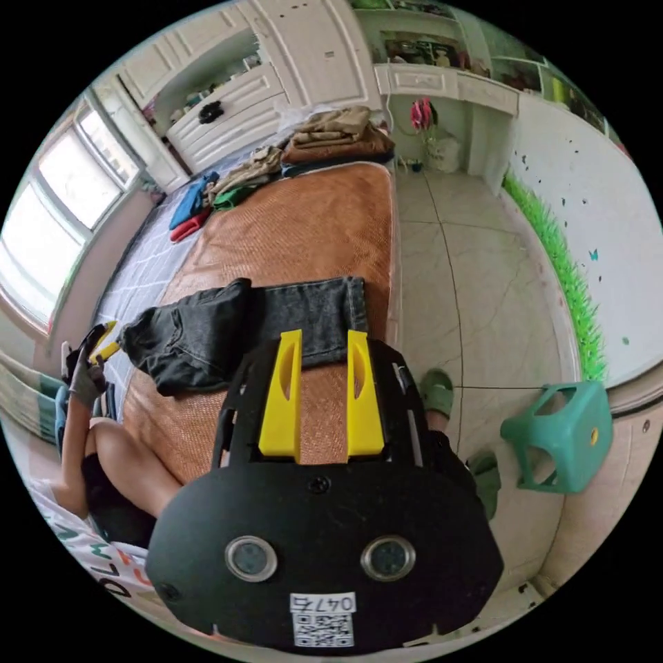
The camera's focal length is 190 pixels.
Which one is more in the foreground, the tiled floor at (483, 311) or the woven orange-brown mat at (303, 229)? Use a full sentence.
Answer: Out of the tiled floor at (483, 311) and the woven orange-brown mat at (303, 229), closest to the camera is the woven orange-brown mat.
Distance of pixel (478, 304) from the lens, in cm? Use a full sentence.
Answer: Pixel (478, 304) sits 78.8 centimetres from the camera.
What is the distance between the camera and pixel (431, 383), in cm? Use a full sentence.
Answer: Relative to the camera, pixel (431, 383) sits at a depth of 70.2 centimetres.
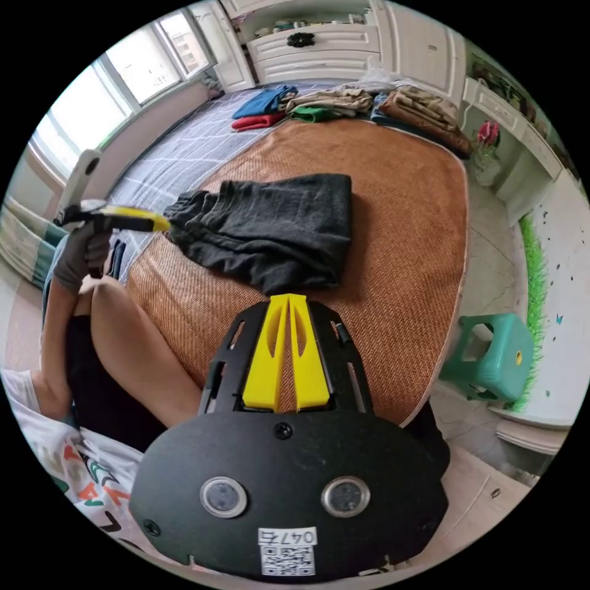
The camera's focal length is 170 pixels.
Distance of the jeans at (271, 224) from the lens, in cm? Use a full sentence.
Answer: The jeans at (271, 224) sits 29.2 centimetres from the camera.
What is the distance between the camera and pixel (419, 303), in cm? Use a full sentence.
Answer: Relative to the camera, pixel (419, 303) sits at a depth of 23.7 centimetres.
